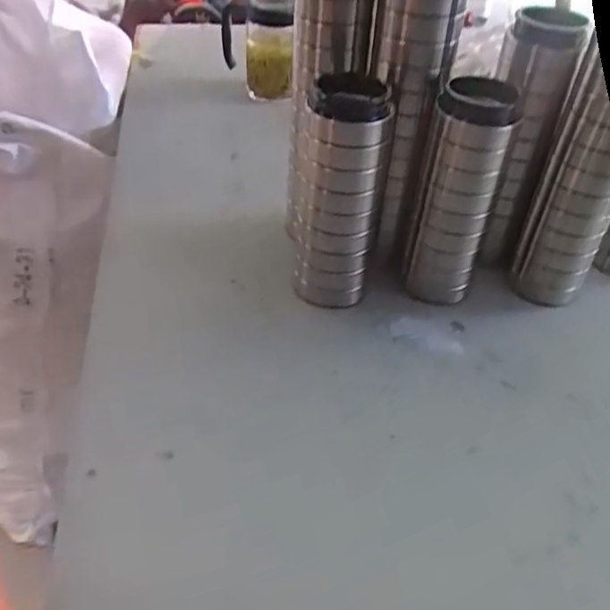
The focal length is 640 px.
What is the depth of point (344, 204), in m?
0.495
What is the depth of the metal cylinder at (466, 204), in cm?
53.4
